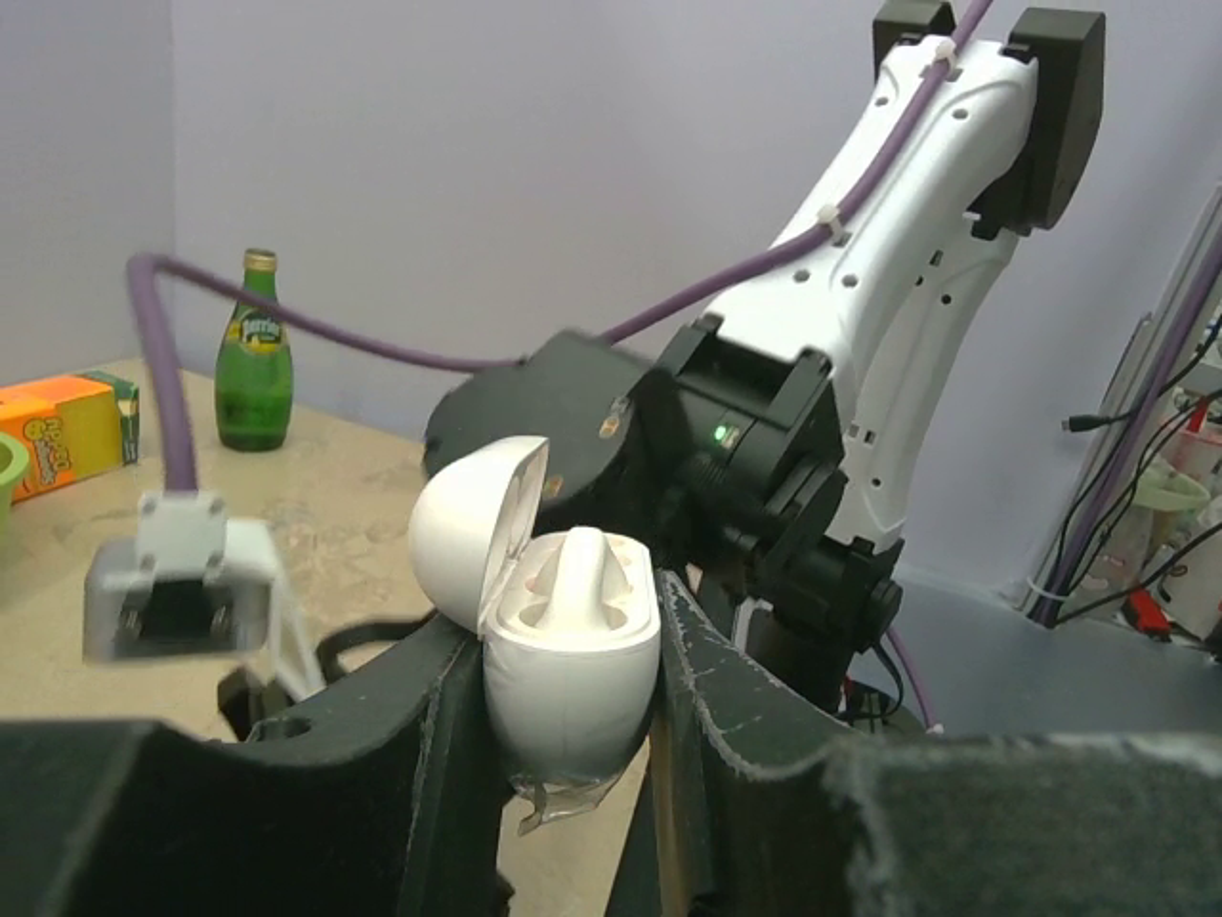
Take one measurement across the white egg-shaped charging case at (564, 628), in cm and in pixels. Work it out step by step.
True size ≈ 5.1 cm
Endpoints: (475, 452), (629, 757)
Size in pixels = √((629 - 475)² + (757 - 452)²) = 342 px
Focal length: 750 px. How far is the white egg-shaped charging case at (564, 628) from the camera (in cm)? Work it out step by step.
Depth = focal length × true size / size in pixels = 750 × 5.1 / 342 = 11.2 cm
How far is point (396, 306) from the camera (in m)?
0.827
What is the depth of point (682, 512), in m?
0.238
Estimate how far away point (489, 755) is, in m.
0.103
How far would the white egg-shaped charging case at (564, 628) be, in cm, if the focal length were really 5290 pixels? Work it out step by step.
Depth = focal length × true size / size in pixels = 5290 × 5.1 / 342 = 78.9 cm
